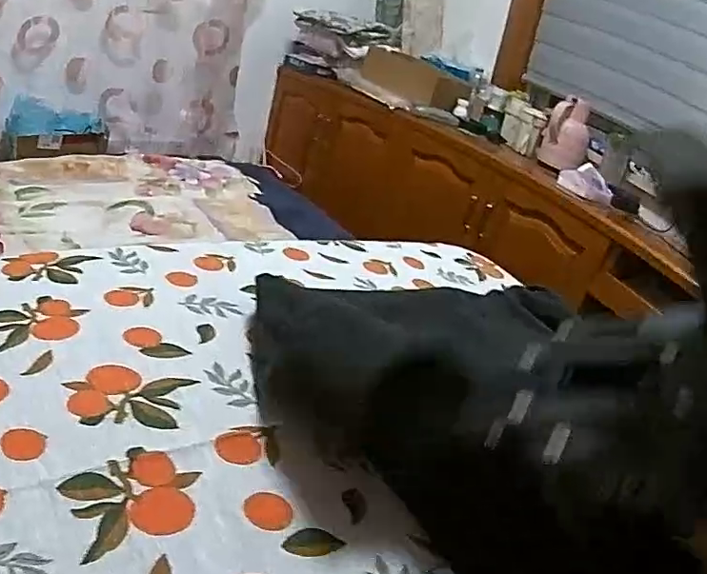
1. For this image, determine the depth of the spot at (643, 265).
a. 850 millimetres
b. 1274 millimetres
b. 1274 millimetres
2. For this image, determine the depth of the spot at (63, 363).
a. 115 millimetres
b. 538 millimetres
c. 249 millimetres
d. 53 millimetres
c. 249 millimetres
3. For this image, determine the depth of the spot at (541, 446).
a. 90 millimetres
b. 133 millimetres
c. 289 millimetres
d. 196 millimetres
d. 196 millimetres
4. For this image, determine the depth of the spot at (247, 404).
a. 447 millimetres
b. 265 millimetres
b. 265 millimetres
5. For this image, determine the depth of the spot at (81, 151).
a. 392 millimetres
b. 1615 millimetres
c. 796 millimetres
b. 1615 millimetres
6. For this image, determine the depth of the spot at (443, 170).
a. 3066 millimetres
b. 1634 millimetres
b. 1634 millimetres
